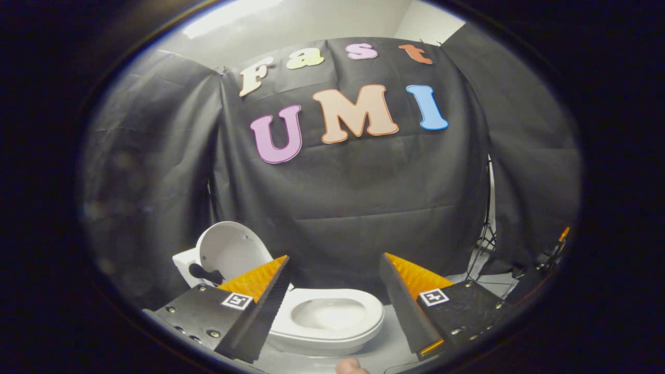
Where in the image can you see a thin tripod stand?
[486, 234]

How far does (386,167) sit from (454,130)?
465 mm

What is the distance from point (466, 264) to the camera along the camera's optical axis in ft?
2.577

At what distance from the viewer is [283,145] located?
2.674 ft

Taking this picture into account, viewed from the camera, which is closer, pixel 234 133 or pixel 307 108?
pixel 307 108

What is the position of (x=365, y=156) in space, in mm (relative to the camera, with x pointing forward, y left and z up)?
(745, -128, 195)

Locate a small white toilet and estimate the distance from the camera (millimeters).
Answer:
[327,319], 443 millimeters

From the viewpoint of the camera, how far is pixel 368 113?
0.721m

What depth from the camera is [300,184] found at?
81.2 cm

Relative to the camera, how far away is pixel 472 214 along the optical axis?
70.2 cm

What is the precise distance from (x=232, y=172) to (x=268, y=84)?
0.660m

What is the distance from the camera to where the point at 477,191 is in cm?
68.7

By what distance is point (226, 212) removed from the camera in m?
0.783

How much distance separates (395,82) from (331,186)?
745mm

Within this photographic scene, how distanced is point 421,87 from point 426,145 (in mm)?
421

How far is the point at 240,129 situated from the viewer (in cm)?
84.3

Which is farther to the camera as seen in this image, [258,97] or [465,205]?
[258,97]

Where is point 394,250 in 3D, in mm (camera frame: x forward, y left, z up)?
(735, -272, -309)
